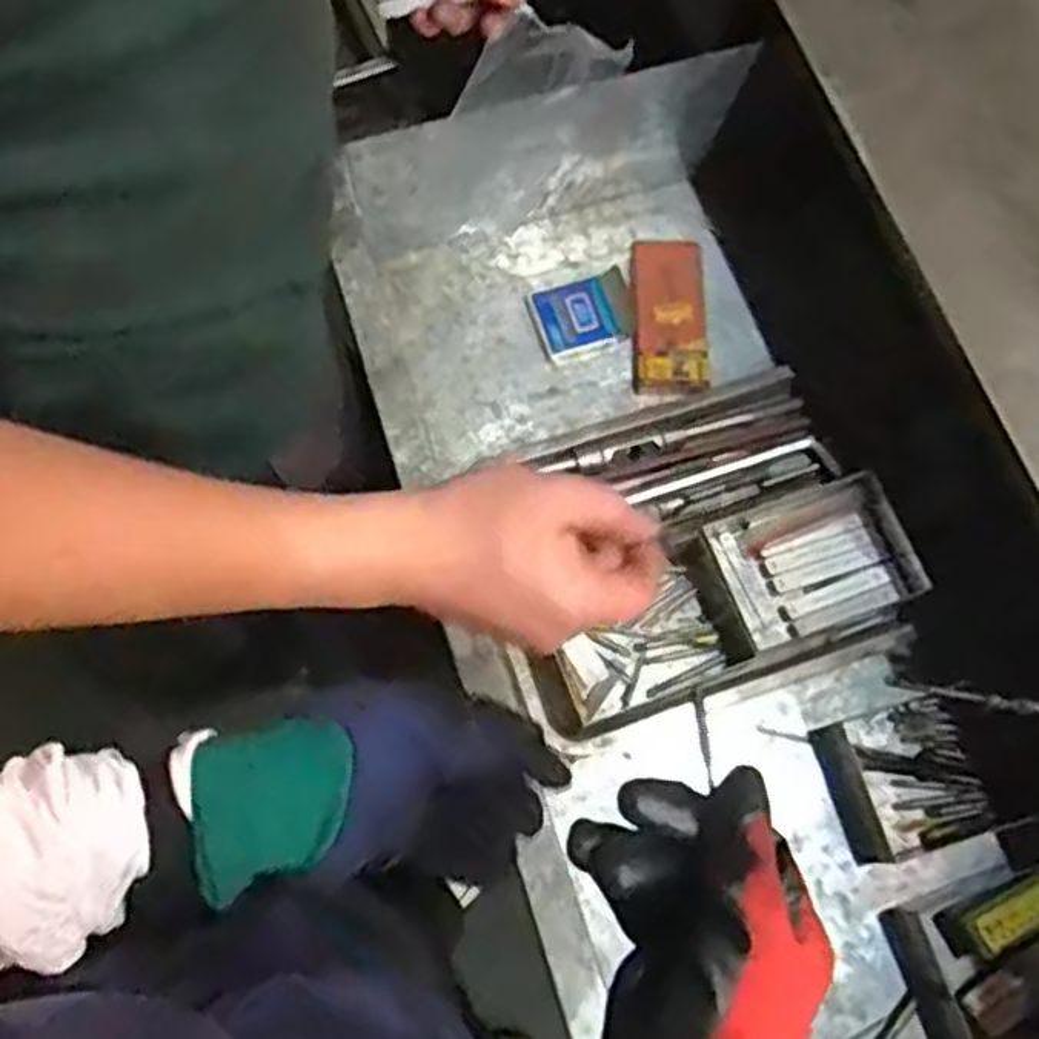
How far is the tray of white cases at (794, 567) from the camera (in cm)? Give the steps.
Edge pixels: (700, 601), (904, 531)
True span ≈ 17.8 cm
Span in the image = √((904 - 700)² + (601 - 531)²) = 216 px
Focal length ≈ 980 px
Distance from the camera = focal length × true span / span in the image = 980 × 17.8 / 216 = 80.8 cm
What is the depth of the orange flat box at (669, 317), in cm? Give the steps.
Edge pixels: (665, 240), (672, 393)
True span ≈ 13.8 cm
Span in the image = √((672 - 665)² + (393 - 240)²) = 153 px
Distance from the camera = focal length × true span / span in the image = 980 × 13.8 / 153 = 88.4 cm
